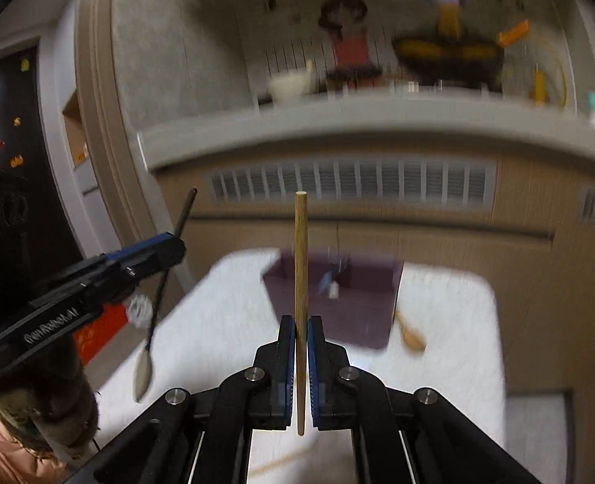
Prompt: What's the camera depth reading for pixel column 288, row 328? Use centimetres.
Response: About 11 centimeters.

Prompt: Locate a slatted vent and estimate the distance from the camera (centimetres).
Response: column 352, row 180, 43 centimeters

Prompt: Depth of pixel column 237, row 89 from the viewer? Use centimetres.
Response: About 91 centimeters.

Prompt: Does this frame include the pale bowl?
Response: Yep.

